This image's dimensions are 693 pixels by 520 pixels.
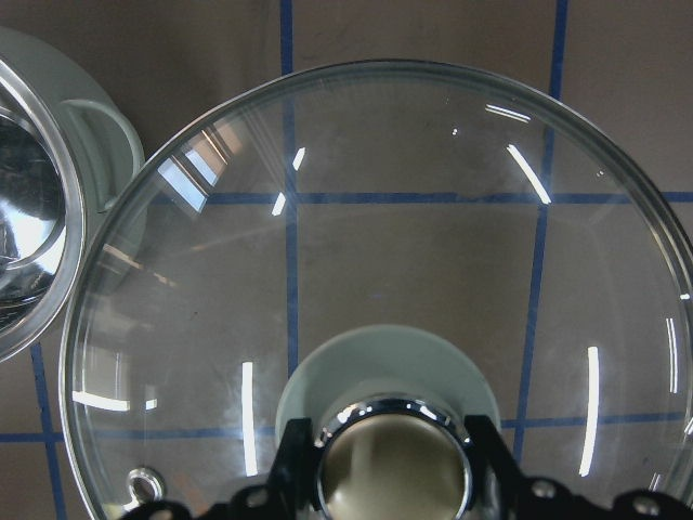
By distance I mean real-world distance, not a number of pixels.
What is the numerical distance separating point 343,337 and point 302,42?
341 millimetres

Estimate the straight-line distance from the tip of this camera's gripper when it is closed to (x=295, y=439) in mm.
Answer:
35

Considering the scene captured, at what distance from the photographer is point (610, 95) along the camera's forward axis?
1.481 feet

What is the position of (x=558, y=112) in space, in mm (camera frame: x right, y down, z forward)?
(73, -52, 178)

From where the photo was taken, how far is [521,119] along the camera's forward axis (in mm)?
190

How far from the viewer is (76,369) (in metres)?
0.193

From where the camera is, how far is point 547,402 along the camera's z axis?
20.51 inches

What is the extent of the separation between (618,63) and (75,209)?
0.456 meters

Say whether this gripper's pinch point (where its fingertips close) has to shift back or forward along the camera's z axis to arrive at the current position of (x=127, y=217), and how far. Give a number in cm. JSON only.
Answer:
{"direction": "forward", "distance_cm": 3.4}

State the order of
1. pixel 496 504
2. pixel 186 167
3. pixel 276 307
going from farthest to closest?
pixel 276 307 → pixel 186 167 → pixel 496 504

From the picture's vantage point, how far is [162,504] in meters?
0.104

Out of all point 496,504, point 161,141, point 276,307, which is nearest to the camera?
point 496,504

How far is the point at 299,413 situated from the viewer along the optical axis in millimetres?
155

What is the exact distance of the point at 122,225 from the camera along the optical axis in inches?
7.64

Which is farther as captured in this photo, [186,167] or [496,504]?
[186,167]

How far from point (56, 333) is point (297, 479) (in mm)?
441

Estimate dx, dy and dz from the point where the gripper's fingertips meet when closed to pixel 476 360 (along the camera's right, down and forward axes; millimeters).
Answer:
(113, 44, 342)

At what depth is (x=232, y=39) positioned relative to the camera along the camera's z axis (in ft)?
1.379

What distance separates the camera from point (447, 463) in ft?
0.432

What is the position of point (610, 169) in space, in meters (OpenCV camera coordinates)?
(0.095, -0.032, 0.184)

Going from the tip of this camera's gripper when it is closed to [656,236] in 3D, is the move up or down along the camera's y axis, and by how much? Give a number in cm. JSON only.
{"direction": "up", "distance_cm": 6.8}

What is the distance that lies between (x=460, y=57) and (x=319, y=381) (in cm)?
36.8

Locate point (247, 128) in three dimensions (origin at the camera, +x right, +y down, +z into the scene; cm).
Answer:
(-4.2, -5.1, 20.0)

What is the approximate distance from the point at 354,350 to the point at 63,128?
0.259 meters

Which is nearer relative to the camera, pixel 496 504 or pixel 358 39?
pixel 496 504

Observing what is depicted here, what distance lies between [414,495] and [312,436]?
0.037 metres
